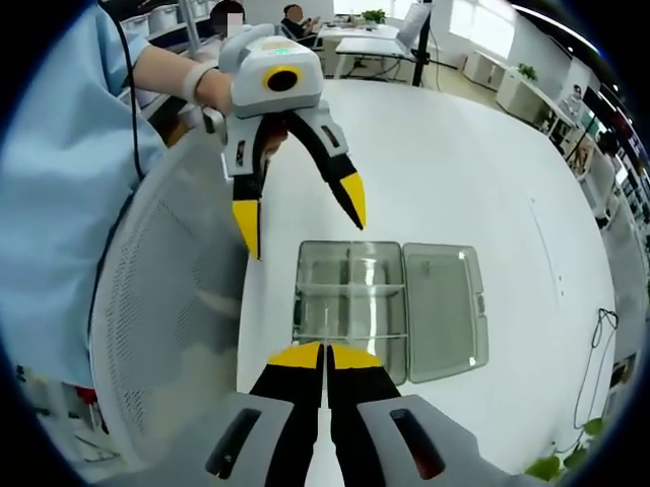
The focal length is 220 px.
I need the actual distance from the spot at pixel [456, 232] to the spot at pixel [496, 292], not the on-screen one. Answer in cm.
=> around 11.5 cm
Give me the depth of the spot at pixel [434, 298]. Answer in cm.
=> around 22.5 cm
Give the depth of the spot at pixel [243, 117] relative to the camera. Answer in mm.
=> around 152 mm
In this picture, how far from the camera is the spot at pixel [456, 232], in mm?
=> around 289 mm
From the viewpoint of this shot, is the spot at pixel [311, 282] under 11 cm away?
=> no
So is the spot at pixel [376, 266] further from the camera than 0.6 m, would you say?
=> no
